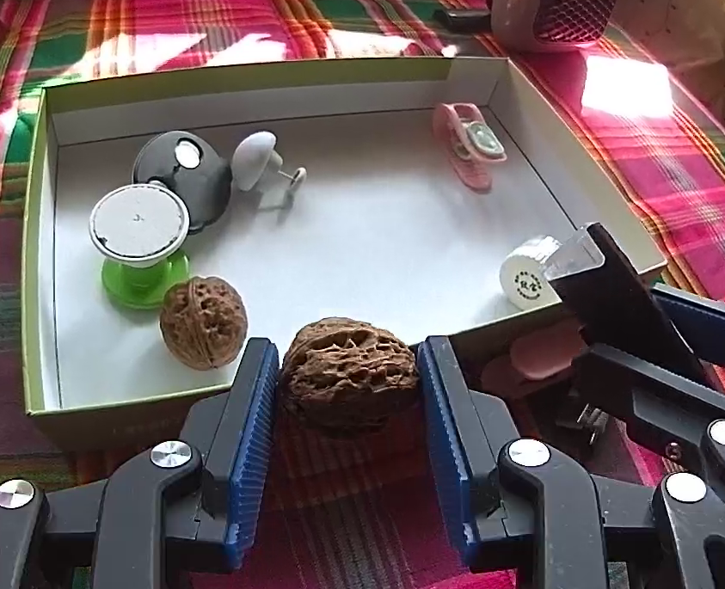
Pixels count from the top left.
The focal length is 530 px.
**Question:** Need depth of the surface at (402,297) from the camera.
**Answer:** Roughly 20.8 centimetres.

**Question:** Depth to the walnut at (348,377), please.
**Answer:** Roughly 10.8 centimetres.

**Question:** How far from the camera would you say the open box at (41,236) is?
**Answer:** Roughly 16.5 centimetres.

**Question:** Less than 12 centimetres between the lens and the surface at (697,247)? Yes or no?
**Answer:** No.

